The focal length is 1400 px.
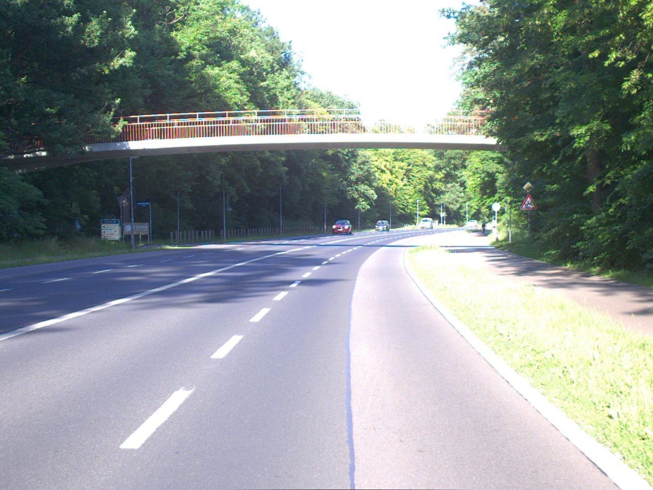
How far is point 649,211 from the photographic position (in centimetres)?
3587

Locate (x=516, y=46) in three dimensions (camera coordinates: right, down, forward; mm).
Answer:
(6130, -6359, 44978)

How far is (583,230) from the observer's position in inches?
1739

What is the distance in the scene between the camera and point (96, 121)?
68.1 meters

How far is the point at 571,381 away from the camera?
13007 mm

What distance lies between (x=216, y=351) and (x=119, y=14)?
207 feet

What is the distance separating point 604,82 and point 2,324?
19.1 meters

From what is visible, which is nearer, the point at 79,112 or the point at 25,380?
the point at 25,380

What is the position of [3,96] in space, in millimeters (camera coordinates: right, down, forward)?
(-15411, -7056, 67003)

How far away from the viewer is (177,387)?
12302mm

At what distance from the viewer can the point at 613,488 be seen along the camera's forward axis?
8.03m

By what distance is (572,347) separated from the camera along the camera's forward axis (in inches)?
616

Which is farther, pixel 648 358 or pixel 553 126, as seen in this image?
pixel 553 126

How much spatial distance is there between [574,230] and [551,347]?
28512 millimetres

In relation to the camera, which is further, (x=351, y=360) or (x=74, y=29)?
(x=74, y=29)

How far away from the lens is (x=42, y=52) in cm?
6756

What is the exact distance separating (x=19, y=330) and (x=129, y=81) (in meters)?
60.8

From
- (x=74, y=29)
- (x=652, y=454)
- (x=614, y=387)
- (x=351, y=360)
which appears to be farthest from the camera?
(x=74, y=29)

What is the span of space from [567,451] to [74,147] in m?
64.3

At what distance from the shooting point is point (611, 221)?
4005cm

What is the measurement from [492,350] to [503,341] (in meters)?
0.75

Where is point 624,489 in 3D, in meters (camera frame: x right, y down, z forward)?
(1.72, 1.40, 8.05)

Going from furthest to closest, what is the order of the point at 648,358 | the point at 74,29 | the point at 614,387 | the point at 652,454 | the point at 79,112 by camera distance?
the point at 79,112
the point at 74,29
the point at 648,358
the point at 614,387
the point at 652,454
